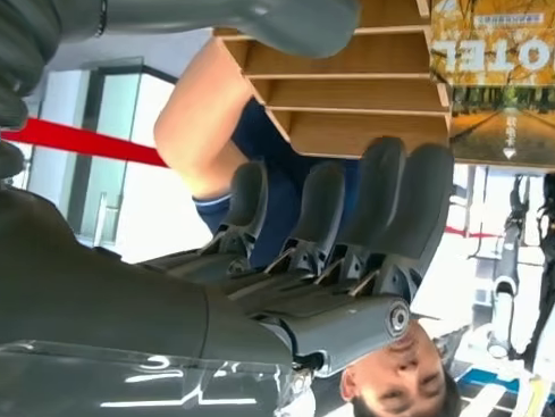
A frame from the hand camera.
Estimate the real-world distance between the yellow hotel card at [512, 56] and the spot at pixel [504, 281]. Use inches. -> Best guess: 80 inches.
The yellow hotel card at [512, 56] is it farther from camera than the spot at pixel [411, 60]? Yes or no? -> No.
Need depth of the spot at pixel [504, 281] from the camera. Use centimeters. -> Looks like 195 centimeters.
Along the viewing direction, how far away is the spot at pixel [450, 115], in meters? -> Maybe 0.21 meters.
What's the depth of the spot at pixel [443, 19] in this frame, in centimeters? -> Looks like 17 centimeters.
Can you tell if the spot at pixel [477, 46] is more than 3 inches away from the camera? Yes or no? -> Yes.
